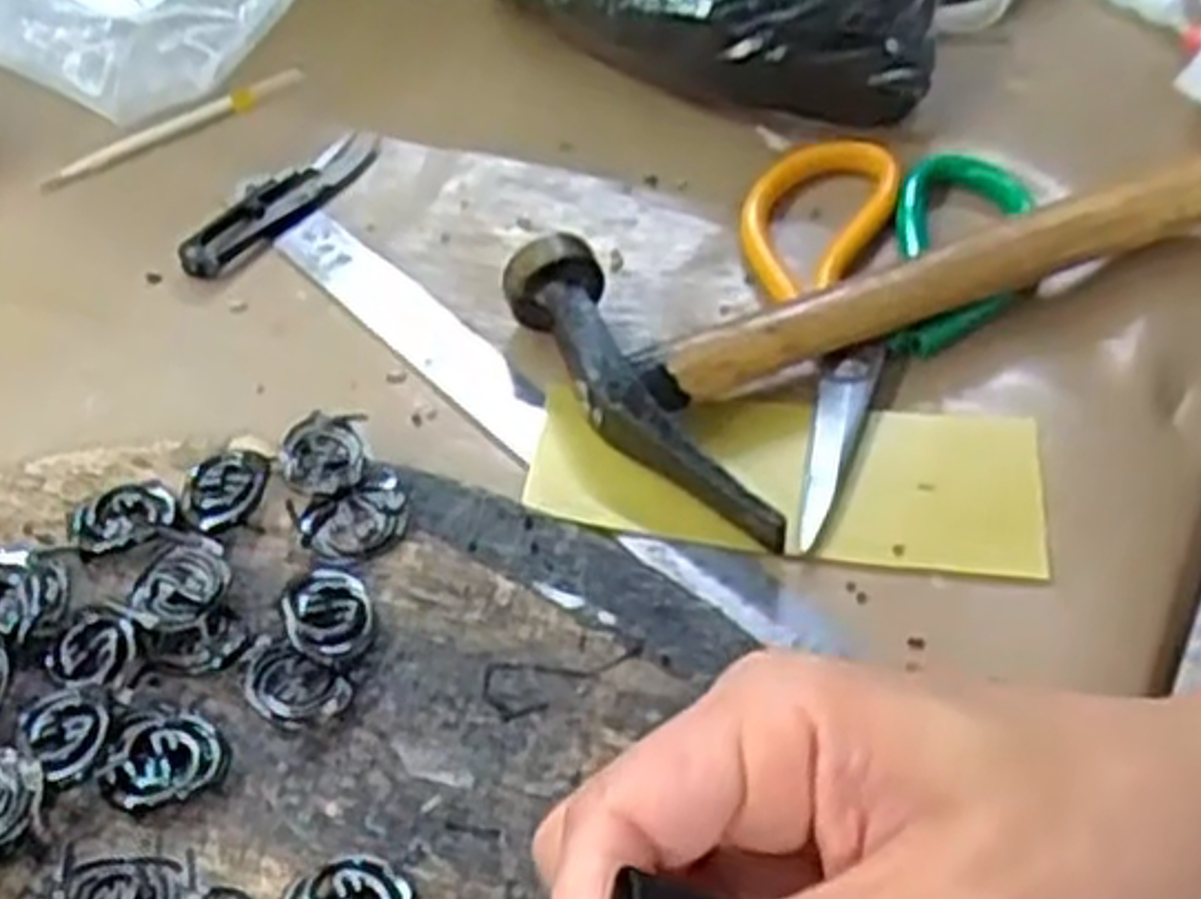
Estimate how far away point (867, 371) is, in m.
0.488
